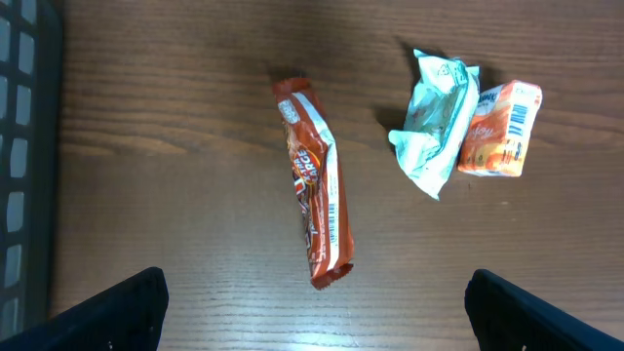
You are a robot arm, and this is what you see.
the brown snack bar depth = 25.6 centimetres
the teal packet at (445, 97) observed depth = 25.6 centimetres
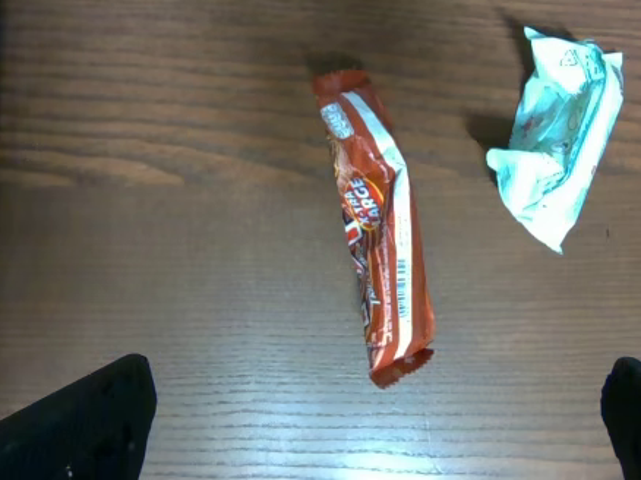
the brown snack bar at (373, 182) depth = 25.6 centimetres
